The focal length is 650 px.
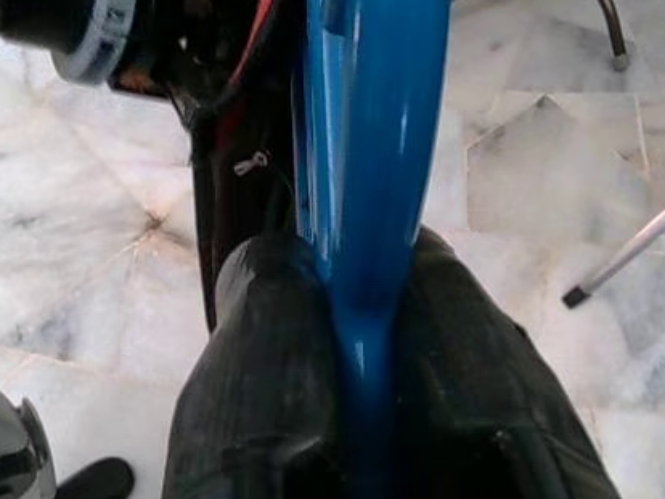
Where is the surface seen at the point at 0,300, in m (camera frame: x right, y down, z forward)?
(-0.528, 0.081, 0.999)

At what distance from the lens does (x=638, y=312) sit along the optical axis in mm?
1025

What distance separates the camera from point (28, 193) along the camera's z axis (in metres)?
1.108

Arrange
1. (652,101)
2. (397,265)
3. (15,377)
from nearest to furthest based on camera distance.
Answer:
(397,265) → (15,377) → (652,101)

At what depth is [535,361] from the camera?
68 mm

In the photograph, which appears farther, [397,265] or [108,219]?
[108,219]

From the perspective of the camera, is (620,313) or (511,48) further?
(511,48)

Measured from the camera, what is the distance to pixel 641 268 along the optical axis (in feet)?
3.503

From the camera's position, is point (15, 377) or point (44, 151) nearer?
point (15, 377)

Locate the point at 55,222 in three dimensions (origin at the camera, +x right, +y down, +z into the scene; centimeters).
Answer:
(-47.1, -4.7, 107.9)

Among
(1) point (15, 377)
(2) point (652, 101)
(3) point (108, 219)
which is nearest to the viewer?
(1) point (15, 377)

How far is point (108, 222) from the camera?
1.082 m

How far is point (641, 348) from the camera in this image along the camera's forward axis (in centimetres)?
99.1

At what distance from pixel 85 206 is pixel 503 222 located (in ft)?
2.332

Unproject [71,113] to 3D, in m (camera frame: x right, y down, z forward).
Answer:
(-0.491, -0.257, 1.205)

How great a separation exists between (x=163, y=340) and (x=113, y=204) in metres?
0.279

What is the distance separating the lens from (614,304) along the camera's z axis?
1.030 m

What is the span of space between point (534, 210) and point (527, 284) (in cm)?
14.6

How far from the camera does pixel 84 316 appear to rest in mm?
989

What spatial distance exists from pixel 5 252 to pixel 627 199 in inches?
41.45

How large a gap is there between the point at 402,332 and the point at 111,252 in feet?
3.450

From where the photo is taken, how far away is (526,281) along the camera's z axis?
41.22 inches

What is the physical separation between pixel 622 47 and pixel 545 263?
19.72 inches
